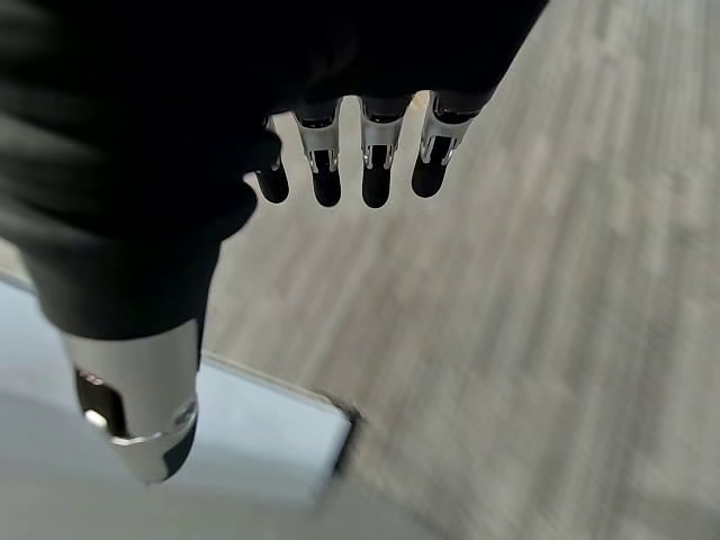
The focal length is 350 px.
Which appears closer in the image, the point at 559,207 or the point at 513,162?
the point at 559,207

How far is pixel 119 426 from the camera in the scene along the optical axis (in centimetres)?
8.7

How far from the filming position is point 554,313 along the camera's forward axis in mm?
663

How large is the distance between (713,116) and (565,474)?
0.719m

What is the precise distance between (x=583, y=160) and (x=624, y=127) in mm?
104

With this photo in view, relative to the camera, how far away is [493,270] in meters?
0.784

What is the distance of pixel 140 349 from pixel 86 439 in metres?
0.347

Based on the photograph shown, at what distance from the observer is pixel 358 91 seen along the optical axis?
3.31 inches

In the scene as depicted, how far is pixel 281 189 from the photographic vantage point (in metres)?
0.185

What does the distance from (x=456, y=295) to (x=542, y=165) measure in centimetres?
37.2

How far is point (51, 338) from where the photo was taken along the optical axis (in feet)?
1.386

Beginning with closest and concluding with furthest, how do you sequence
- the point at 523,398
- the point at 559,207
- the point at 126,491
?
1. the point at 126,491
2. the point at 523,398
3. the point at 559,207

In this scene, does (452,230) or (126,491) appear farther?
(452,230)

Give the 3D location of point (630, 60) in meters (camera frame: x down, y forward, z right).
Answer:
(-0.540, 0.839, 0.687)

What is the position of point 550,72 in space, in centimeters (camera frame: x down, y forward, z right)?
(-58.9, 97.9, 57.3)

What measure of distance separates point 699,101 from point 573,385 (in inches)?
24.82

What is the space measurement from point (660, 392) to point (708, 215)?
1.041 ft

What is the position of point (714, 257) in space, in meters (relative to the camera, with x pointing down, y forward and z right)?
(-0.047, 0.552, 0.586)

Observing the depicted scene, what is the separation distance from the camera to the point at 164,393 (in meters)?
0.087

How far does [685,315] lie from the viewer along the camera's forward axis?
0.541 metres

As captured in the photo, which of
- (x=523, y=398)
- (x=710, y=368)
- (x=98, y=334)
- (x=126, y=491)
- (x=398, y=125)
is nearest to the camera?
(x=98, y=334)

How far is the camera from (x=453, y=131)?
0.436 feet

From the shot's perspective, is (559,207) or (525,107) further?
(525,107)
